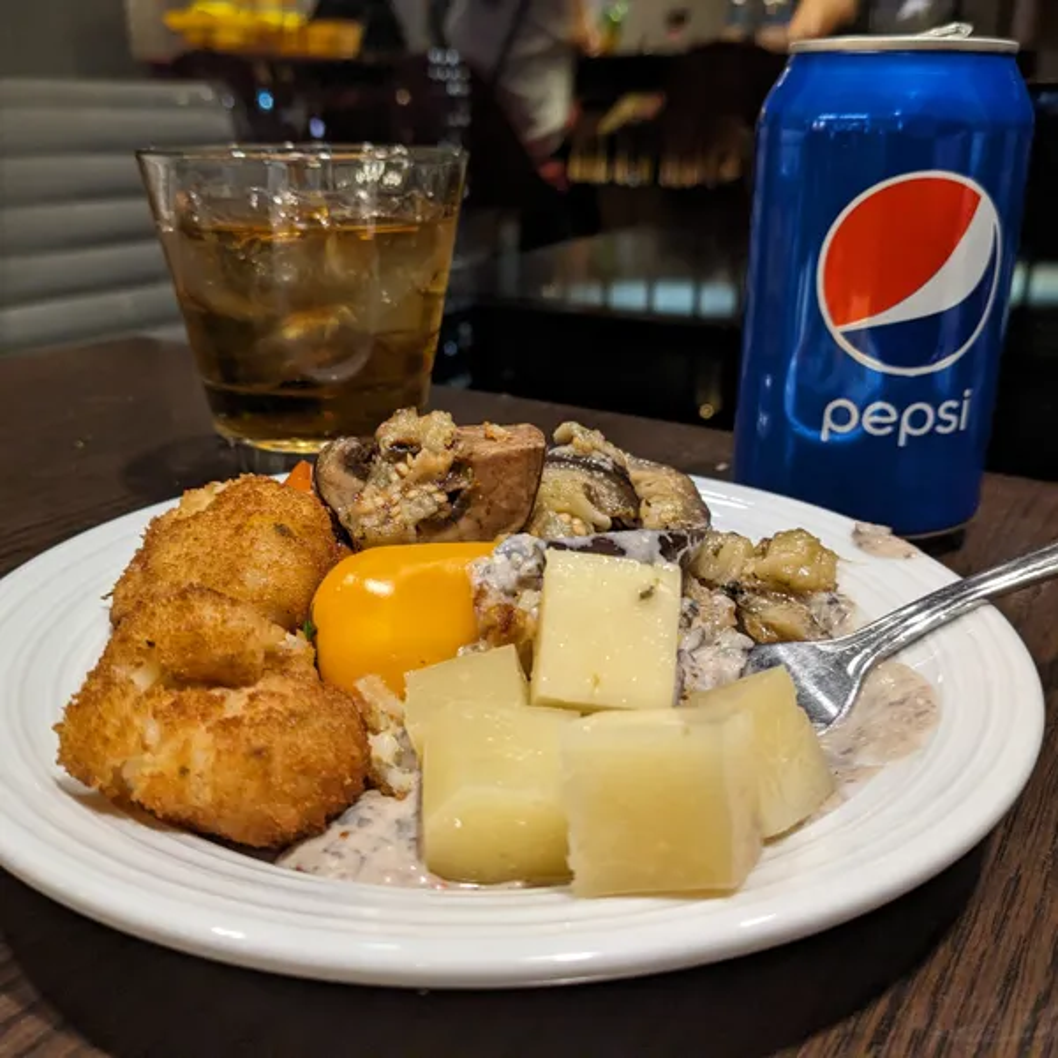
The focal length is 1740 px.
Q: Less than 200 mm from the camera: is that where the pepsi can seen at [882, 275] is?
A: No.
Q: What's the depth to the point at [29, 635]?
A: 333 mm.
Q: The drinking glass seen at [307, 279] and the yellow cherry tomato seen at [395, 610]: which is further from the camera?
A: The drinking glass.
